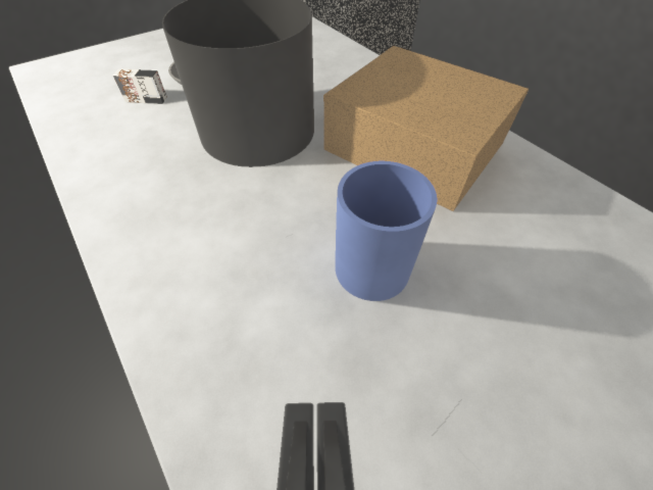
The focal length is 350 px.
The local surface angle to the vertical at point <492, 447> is 90°.
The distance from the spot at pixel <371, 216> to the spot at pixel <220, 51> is 200 millimeters.
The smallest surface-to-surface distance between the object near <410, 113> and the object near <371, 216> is 77 millimeters.
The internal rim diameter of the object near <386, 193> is 64 millimeters.
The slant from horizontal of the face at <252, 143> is 90°.
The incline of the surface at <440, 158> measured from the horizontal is 90°.
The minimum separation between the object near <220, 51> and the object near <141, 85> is 79 millimeters.
